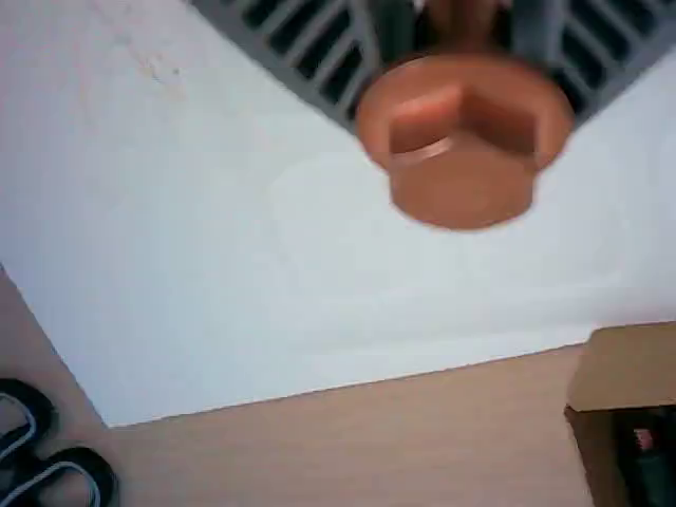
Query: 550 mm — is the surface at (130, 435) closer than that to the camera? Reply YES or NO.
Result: YES.
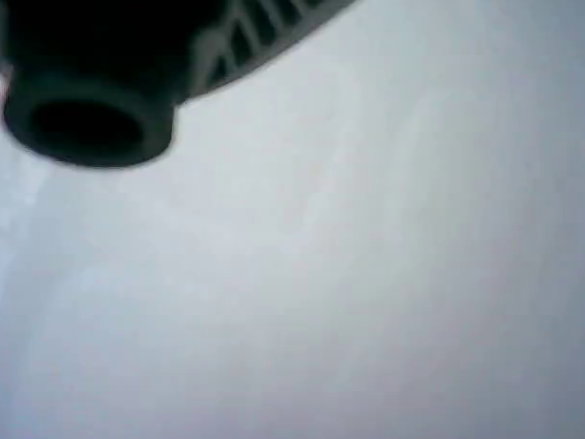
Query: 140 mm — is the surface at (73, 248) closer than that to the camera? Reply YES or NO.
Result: NO.
